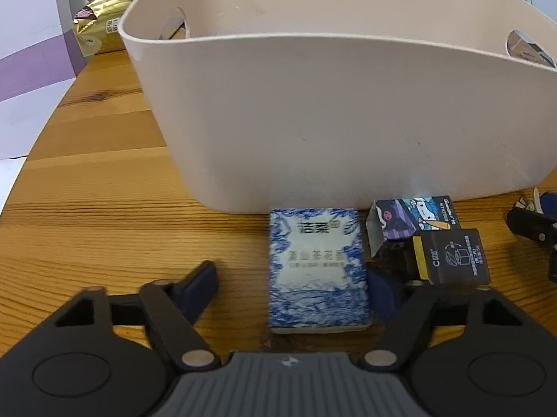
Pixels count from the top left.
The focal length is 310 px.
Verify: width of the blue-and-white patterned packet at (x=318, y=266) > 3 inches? nope
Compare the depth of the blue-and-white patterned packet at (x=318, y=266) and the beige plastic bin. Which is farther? the blue-and-white patterned packet
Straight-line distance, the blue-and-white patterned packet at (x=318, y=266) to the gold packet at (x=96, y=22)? 15.2 inches
